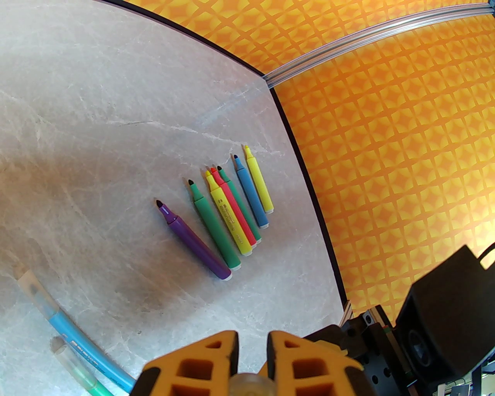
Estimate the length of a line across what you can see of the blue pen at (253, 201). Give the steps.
Physical span: about 12.2 cm
Edges: (235, 155), (264, 228)
Span in the image = sqrt((264 - 235)^2 + (228 - 155)^2) = 79 px
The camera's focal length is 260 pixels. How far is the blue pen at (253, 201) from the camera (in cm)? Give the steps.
Depth = focal length * physical span / span in the image = 260 * 12.2 / 79 = 40.2 cm
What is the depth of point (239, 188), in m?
0.394
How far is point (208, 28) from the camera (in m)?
0.450
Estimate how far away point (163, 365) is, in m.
0.062
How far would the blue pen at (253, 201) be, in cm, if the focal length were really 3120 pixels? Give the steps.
Depth = focal length * physical span / span in the image = 3120 * 12.2 / 79 = 481.8 cm
